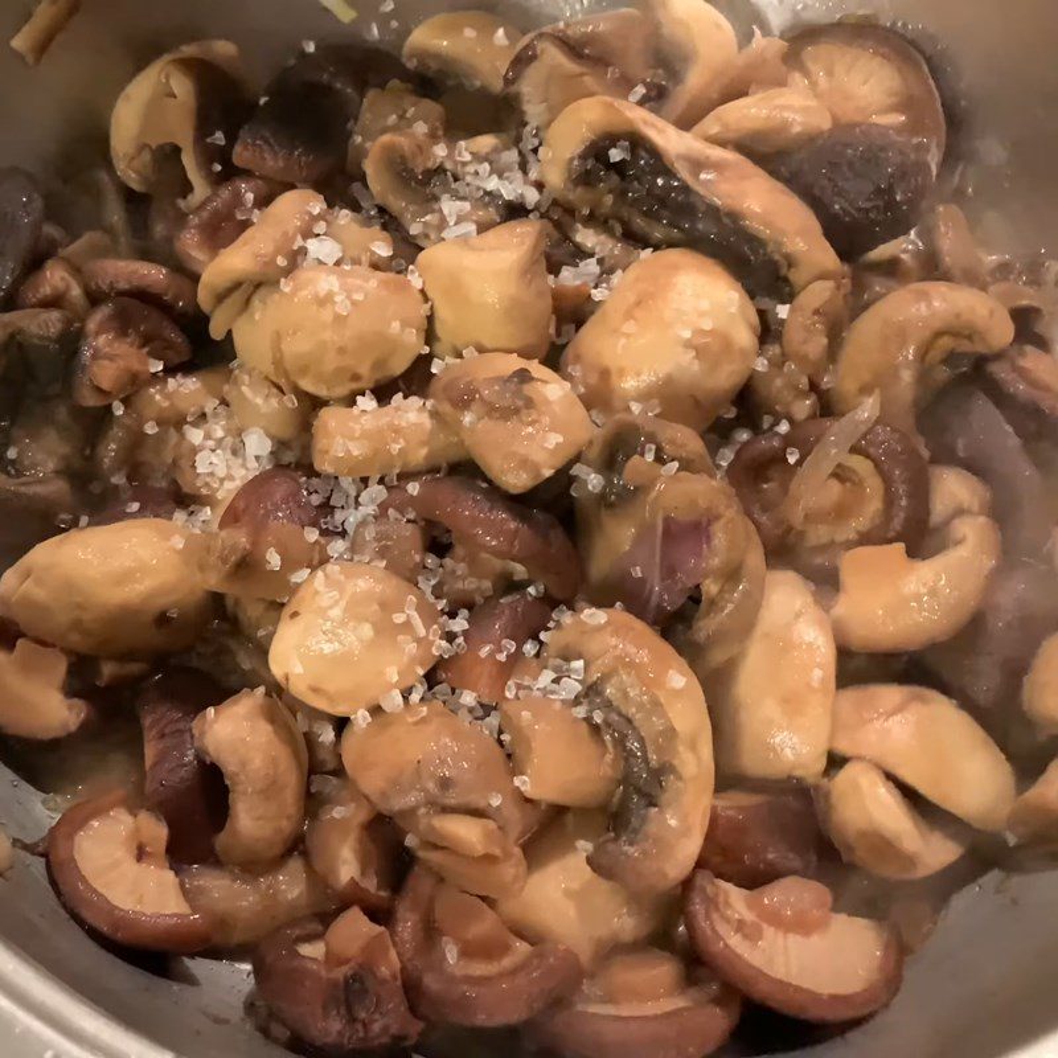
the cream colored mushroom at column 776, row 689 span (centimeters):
3
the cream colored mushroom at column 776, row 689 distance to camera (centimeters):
27
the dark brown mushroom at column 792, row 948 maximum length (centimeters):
3
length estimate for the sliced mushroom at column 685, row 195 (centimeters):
5
